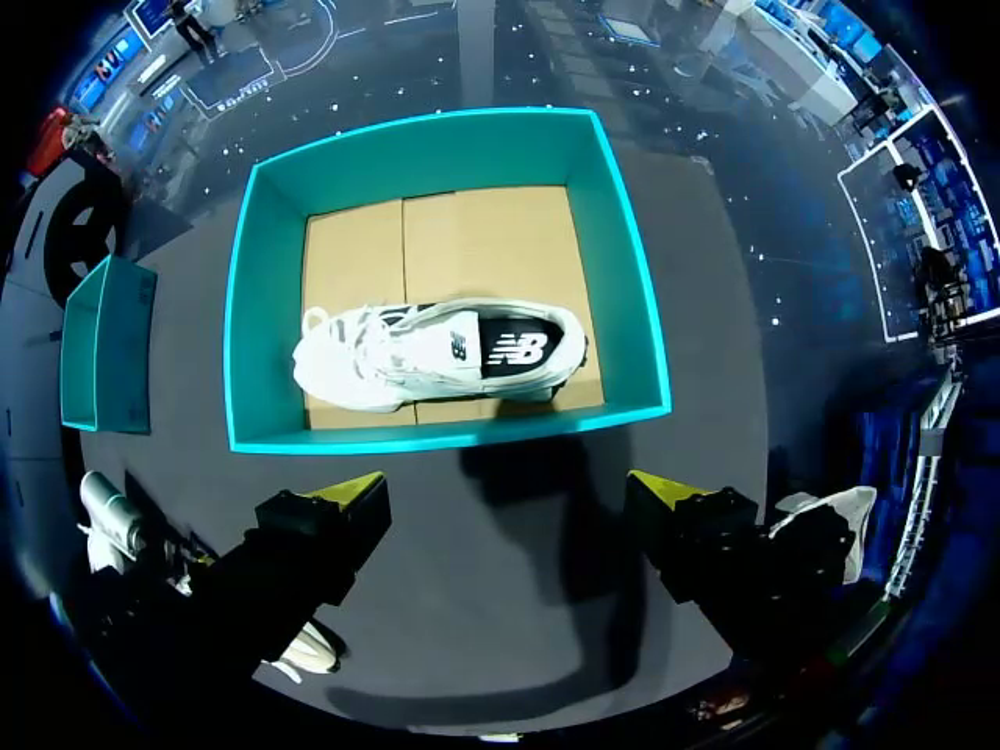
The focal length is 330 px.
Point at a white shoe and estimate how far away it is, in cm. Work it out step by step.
Pixel: (446, 352)
Edge pixels: (436, 303), (443, 398)
Size in the image = √((443 − 436)² + (398 − 303)²) = 95 px
Actual size ≈ 7.8 cm
Distance from the camera = focal length × actual size ÷ size in the image = 330 × 7.8 ÷ 95 = 27.1 cm
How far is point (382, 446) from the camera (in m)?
0.216
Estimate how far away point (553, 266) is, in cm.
37.7
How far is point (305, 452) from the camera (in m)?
0.213
